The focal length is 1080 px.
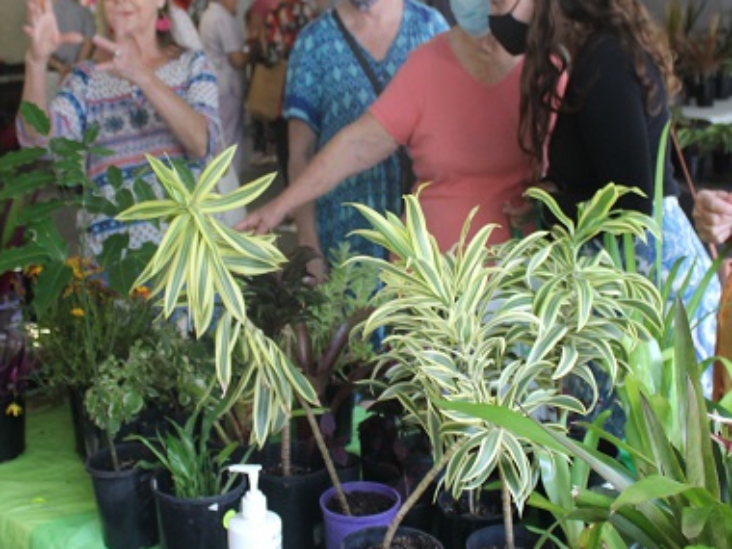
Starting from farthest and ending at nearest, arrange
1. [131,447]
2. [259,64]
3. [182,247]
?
[259,64], [131,447], [182,247]

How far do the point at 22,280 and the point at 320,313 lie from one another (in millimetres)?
840

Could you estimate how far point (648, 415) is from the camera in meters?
1.18

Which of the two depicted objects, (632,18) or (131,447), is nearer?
(131,447)

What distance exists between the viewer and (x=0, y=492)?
1.94 m

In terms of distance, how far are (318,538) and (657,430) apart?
2.06ft

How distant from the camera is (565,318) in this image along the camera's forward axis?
1.33 m

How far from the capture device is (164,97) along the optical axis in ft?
7.86

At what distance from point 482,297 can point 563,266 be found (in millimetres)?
117

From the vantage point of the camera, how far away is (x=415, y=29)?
2.86 metres

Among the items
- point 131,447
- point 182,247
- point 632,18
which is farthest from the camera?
point 632,18

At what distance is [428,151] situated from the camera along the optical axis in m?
2.39

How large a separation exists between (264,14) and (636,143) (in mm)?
6355

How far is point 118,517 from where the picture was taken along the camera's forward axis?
5.51ft

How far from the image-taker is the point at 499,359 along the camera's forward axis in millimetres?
1334

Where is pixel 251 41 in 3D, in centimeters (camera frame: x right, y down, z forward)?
(-83, -169, 779)

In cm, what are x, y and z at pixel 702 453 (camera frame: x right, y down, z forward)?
(35, 19, 114)

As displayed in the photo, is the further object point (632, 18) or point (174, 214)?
point (632, 18)

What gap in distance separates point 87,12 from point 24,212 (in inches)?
307

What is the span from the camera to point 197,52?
8.66ft

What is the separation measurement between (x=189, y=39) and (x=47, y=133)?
89cm

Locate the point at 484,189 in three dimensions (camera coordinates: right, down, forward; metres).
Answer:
(0.26, -0.18, 2.36)
